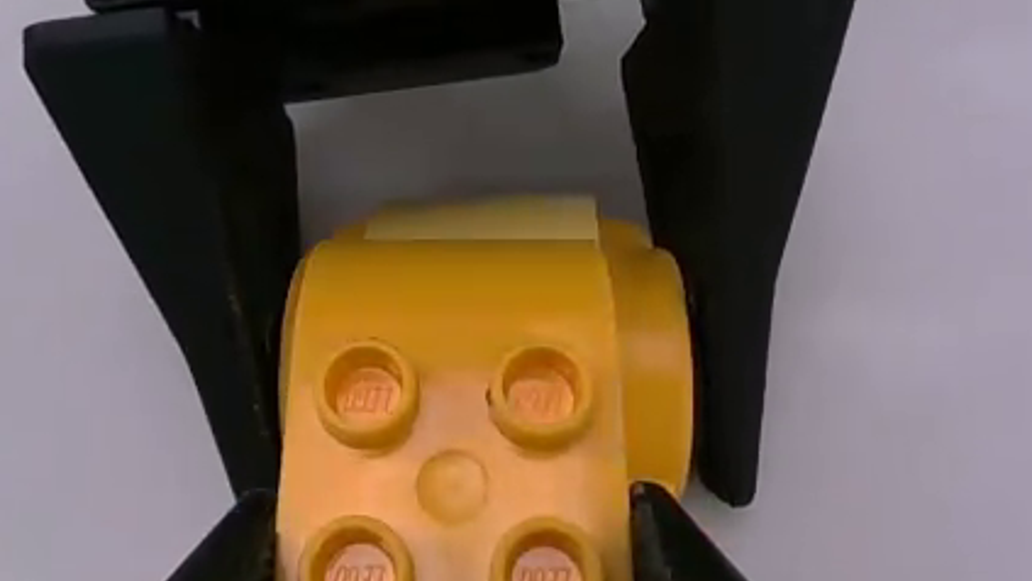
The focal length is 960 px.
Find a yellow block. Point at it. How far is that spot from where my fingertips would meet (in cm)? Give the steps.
Where the fingertips would meet: pixel (451, 542), depth ≈ 9.5 cm
Yellow block: pixel (486, 374), depth ≈ 9.1 cm
Forward = object depth - fingertip depth = 9.1 - 9.5 = -0.4 cm
Right of the fingertips ≈ 0.3 cm
Down from the fingertips ≈ -1.7 cm
Total distance = sqrt(forward^2 + right^2 + down^2) = sqrt((-0.4)^2 + 0.3^2 + (-1.7)^2) = 1.8 cm
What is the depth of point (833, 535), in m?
0.14
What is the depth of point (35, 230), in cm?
18.5
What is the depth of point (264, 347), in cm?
12.6
